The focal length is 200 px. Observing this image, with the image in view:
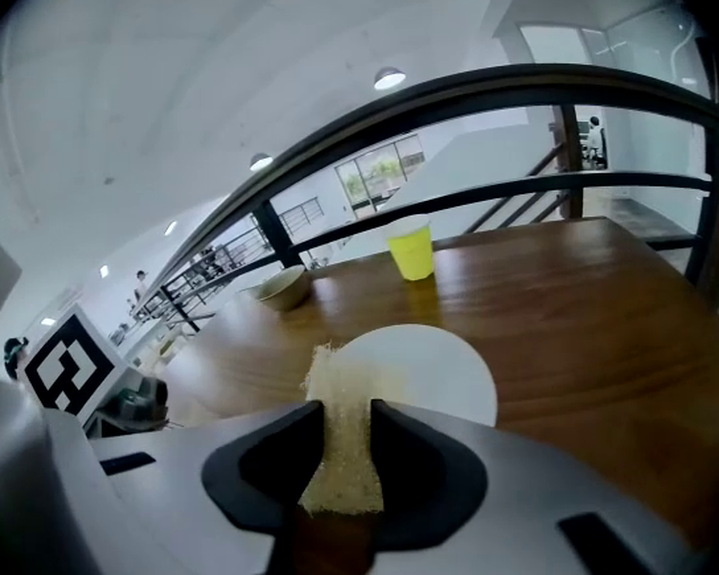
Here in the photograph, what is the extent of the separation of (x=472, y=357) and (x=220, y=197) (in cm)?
520.8

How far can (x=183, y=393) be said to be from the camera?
0.824ft

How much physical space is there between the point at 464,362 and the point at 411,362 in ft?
0.149

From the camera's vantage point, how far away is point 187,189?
311.0 cm

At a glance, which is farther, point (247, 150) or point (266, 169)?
point (247, 150)

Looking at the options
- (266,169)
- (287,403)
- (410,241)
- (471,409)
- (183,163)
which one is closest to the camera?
(471,409)

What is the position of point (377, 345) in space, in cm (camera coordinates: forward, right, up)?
(19.8, 1.9, -5.9)

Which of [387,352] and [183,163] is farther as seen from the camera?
[183,163]

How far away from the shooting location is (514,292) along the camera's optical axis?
0.636ft

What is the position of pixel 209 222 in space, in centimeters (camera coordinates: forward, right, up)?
(61.6, -54.9, 25.1)

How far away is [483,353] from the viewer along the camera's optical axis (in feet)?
0.506

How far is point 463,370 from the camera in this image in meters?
0.142

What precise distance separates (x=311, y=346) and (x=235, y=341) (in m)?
0.200

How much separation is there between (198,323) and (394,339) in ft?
5.954

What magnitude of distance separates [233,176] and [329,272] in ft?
16.118

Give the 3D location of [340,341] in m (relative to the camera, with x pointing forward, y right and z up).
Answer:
(0.235, -0.023, -0.066)

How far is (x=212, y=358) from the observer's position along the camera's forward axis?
317 millimetres

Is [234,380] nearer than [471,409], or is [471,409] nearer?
[471,409]

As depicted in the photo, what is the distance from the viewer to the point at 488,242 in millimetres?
304

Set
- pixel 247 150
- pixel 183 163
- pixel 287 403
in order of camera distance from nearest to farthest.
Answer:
pixel 287 403
pixel 183 163
pixel 247 150

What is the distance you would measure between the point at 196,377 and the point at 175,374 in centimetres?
12.0

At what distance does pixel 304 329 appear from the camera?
0.936 feet

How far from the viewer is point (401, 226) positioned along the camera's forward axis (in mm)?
279
